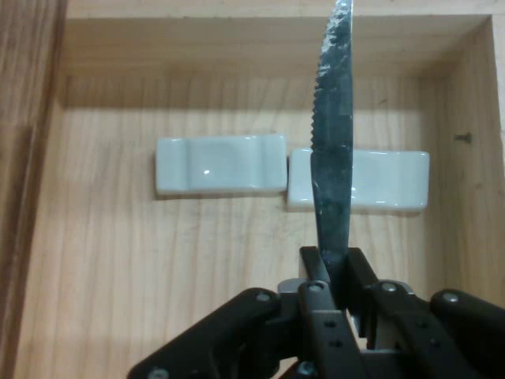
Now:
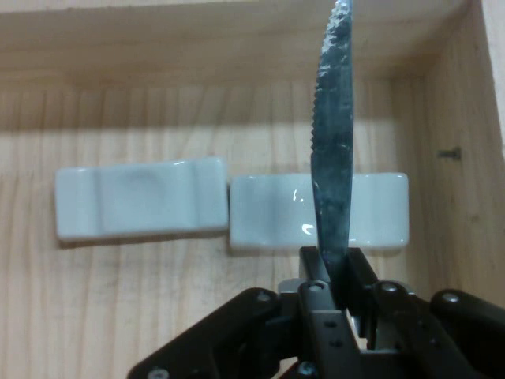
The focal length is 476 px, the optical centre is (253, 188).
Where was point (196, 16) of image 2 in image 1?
[275, 26]
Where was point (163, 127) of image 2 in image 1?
[236, 109]
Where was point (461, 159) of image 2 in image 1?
[471, 142]
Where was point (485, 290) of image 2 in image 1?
[483, 239]
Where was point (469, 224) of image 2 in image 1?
[474, 191]
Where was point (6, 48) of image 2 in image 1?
[126, 44]
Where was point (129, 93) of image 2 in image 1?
[209, 82]
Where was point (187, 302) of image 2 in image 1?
[252, 244]
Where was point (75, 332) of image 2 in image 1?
[166, 262]
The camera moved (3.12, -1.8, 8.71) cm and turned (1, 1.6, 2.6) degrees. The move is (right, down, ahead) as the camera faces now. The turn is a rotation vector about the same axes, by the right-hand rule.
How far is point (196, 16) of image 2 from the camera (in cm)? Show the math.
Match in image 1: (275, 26)
Lens distortion: small
Corrected for the turn = (275, 26) rotated by (-1, -1.6, -2.6) degrees = (254, 35)
Disparity in x = 254 − 196 = 58 px
Pixels from centre = 254 − 253 = 1 px
Depth = (focal length × move right − pixels from centre × move ahead) ÷ disparity = (476 × 3.12 − 1 × 8.71) ÷ 58 = (1485.12 − 8.71) ÷ 58 = 1476.41 ÷ 58 = 25.5 cm
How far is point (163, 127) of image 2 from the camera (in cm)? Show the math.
Match in image 1: (236, 109)
Lens distortion: small
Corrected for the turn = (236, 109) rotated by (-1, -1.6, -2.6) degrees = (219, 119)
Disparity in x = 219 − 163 = 56 px
Pixels from centre = 219 − 253 = -34 px
Depth = (focal length × move right − pixels from centre × move ahead) ÷ disparity = (476 × 3.12 − (-34) × 8.71) ÷ 56 = (1485.12 − (-296.14)) ÷ 56 = 1781.26 ÷ 56 = 31.8 cm
